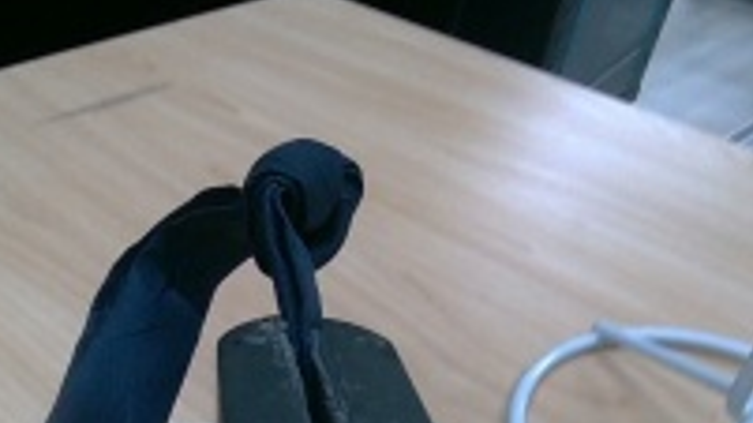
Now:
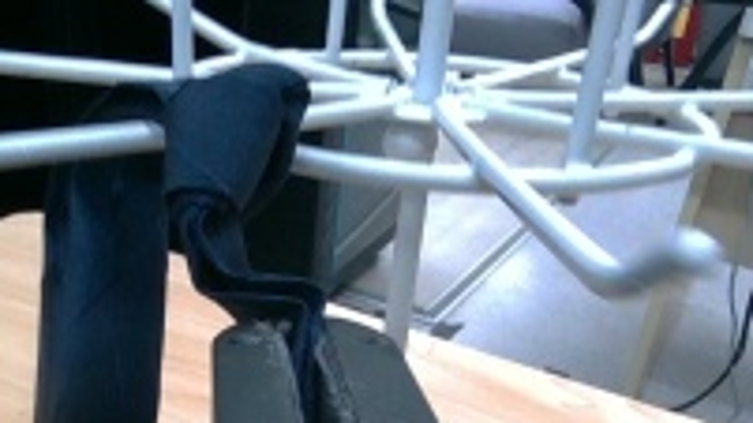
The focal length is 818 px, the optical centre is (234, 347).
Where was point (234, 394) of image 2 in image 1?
on the gripper
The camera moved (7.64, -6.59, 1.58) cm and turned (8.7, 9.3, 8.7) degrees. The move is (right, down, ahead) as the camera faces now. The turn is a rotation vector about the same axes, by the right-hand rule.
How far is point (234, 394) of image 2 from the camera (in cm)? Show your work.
In image 1: it moves with the camera, so can't triangulate
Estimated depth: about 8.9 cm
